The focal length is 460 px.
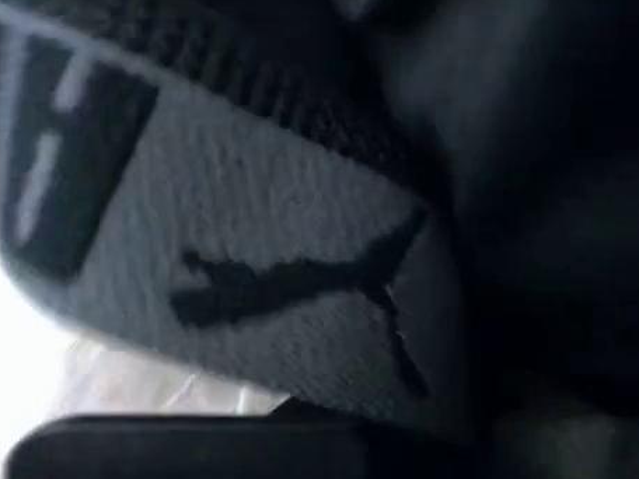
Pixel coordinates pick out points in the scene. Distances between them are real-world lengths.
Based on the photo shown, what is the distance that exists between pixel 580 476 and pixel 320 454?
0.99 inches

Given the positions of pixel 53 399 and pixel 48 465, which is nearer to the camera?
pixel 48 465

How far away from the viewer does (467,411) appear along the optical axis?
0.066m

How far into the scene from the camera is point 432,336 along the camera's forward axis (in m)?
0.068

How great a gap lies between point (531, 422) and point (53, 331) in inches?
8.19

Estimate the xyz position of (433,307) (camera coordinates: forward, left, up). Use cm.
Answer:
(7.0, -1.8, -1.1)

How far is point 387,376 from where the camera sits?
2.53 inches

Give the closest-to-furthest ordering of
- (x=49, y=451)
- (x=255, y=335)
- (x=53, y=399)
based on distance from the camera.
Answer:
(x=49, y=451)
(x=255, y=335)
(x=53, y=399)

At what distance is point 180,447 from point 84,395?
0.194 meters

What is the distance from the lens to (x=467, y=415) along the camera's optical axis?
66mm

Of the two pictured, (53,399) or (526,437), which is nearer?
(526,437)

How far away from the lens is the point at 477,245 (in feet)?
0.259

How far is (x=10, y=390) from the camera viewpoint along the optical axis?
21.3 centimetres

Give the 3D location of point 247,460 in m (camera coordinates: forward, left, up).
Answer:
(0.035, 0.005, -0.017)

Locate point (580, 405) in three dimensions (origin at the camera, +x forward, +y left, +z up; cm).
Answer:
(5.6, -3.4, -2.2)

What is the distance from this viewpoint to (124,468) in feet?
0.120

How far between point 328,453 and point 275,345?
0.078ft

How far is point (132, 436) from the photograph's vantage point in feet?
0.117

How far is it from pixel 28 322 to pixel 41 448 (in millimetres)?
203

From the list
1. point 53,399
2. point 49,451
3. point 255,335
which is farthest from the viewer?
point 53,399

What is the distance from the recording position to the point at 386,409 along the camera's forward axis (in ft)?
0.195

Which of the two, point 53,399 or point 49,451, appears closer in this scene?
point 49,451

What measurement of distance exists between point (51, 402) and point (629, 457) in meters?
0.229
